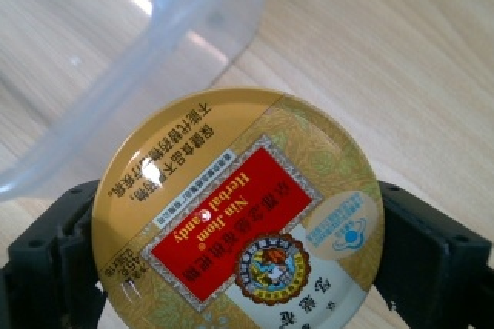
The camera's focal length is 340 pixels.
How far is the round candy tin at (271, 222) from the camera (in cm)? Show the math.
Real size ≈ 6.4 cm
Endpoints: (93, 222), (382, 222)
Apparent size = 382 - 93 = 289 px
Depth = focal length * real size / apparent size = 340 * 6.4 / 289 = 7.5 cm
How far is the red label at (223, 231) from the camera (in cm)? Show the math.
Real size ≈ 3.2 cm
Endpoints: (177, 275), (287, 173)
Apparent size = sqrt((287 - 177)^2 + (275 - 173)^2) = 150 px
Depth = focal length * real size / apparent size = 340 * 3.2 / 150 = 7.3 cm
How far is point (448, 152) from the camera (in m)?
0.203
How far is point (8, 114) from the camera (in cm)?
20.6
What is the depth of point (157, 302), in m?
0.073
